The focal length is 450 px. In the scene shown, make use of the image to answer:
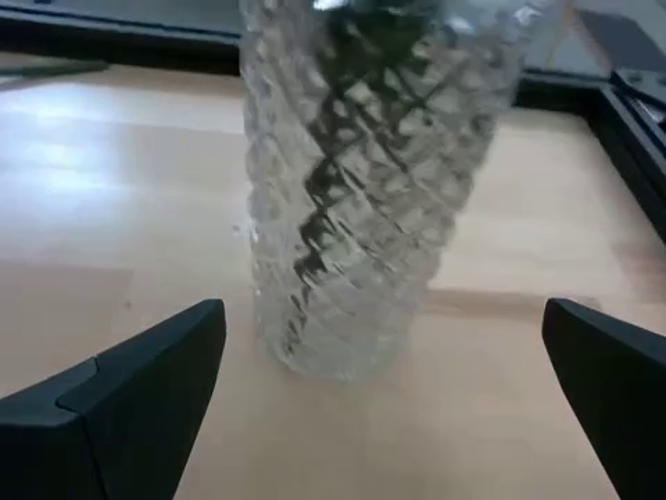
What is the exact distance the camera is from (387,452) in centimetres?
13.2

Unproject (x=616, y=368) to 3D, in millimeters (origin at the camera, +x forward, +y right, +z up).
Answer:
(80, 52, -22)

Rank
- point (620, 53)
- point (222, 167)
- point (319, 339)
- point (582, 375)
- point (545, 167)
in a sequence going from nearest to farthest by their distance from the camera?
point (582, 375)
point (319, 339)
point (222, 167)
point (545, 167)
point (620, 53)

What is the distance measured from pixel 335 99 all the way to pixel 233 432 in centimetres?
10.1

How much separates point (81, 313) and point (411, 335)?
0.112m

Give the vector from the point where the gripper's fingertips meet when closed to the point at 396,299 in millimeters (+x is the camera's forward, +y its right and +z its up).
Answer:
(9, 1, 4)

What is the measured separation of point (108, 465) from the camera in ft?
0.215

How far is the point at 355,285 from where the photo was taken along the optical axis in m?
0.110

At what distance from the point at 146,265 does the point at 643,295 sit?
0.198 m

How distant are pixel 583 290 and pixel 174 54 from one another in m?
0.240

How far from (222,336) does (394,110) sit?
0.066m

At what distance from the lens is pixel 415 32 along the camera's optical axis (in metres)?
0.065

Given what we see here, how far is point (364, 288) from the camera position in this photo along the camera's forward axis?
0.363ft

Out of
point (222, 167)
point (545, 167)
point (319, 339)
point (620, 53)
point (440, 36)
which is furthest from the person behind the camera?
point (620, 53)

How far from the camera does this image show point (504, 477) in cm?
13.0

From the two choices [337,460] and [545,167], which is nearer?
[337,460]

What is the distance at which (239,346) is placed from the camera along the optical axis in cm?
15.0

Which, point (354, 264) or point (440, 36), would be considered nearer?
point (440, 36)

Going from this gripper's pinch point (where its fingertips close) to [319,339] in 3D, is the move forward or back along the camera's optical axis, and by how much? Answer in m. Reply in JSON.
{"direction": "forward", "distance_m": 0.020}

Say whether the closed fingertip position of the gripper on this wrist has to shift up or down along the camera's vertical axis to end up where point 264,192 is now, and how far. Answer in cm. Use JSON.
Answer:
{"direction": "up", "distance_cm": 3.0}

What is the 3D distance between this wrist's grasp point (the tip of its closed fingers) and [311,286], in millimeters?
22

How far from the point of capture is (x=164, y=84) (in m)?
0.247

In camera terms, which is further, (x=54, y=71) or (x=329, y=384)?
(x=54, y=71)

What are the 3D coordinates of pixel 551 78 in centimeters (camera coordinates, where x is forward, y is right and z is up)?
(26.2, 13.2, 10.3)

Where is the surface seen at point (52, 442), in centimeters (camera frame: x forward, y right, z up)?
(5.5, -3.3, -2.3)

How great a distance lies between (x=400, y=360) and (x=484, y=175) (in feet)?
0.378

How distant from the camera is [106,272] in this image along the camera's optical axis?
0.164m
